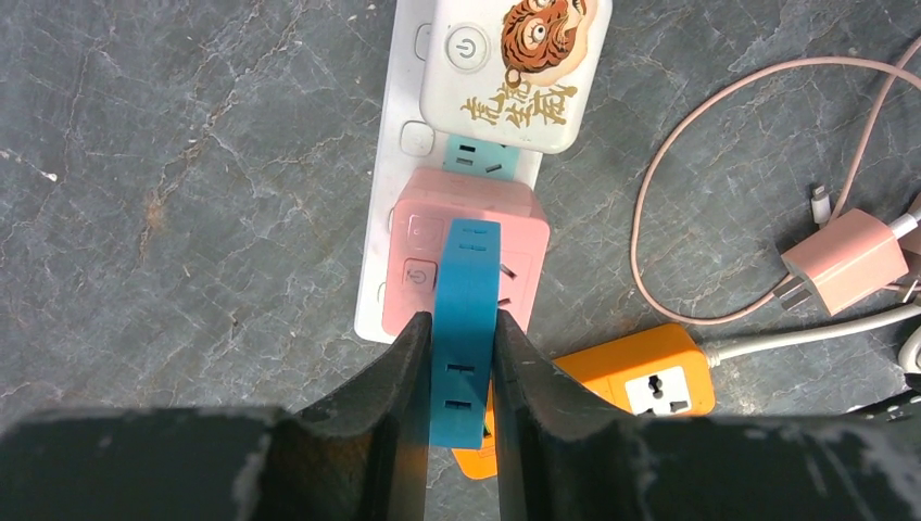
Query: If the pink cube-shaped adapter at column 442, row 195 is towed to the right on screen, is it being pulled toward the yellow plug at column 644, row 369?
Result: yes
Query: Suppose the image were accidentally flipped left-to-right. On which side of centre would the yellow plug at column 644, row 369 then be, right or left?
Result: left
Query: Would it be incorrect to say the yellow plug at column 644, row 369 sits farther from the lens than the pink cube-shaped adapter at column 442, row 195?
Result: no
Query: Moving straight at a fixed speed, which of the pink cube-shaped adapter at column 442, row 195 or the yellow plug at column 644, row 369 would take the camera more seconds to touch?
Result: the yellow plug
